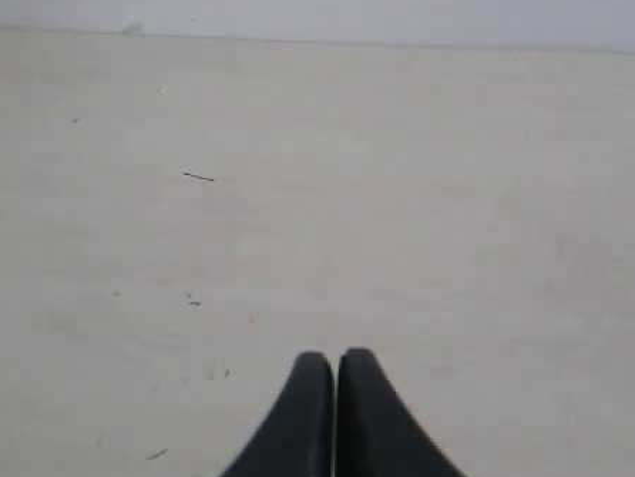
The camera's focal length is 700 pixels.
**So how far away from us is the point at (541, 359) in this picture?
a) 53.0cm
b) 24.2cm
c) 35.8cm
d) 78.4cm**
c

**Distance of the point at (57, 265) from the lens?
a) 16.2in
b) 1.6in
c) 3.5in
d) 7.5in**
a

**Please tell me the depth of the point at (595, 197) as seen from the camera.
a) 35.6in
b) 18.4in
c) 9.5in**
b

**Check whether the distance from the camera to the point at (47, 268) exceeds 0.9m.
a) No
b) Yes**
a

